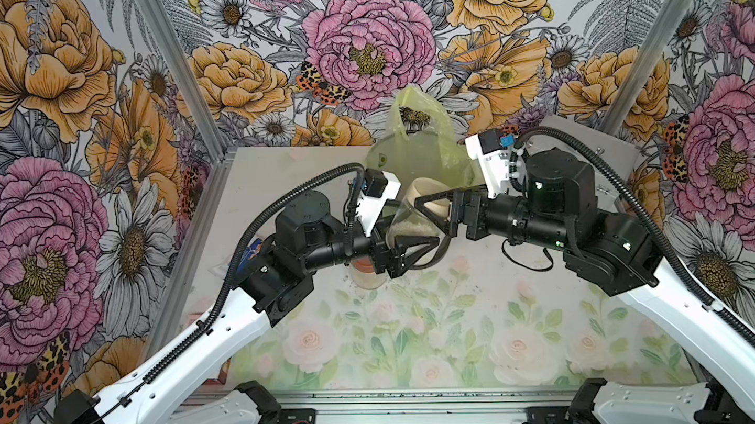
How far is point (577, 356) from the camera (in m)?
0.850
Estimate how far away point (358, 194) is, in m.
0.544
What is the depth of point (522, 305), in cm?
91.8
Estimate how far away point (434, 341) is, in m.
0.865
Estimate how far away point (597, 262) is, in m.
0.427
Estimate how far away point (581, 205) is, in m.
0.438
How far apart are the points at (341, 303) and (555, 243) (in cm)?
58.0
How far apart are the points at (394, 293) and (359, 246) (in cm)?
40.1
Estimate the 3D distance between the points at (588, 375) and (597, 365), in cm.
3.1
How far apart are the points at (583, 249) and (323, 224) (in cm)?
31.0
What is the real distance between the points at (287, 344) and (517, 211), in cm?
61.4
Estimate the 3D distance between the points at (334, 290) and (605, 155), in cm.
75.6
